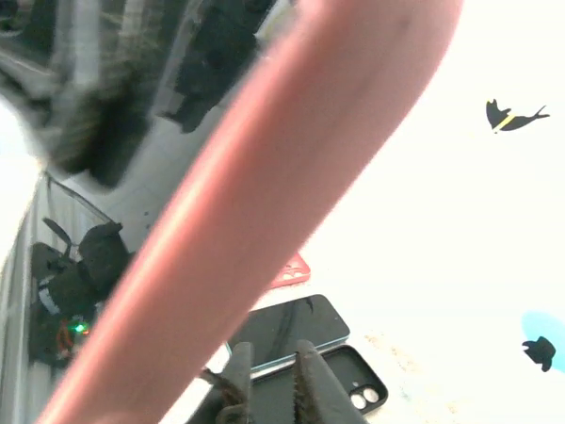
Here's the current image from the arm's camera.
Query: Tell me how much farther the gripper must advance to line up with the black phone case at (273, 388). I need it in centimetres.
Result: 19.0
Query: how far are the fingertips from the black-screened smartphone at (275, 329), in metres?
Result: 0.336
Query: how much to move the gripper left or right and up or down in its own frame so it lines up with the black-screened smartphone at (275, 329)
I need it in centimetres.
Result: 0.4 to the right / 21.7 down
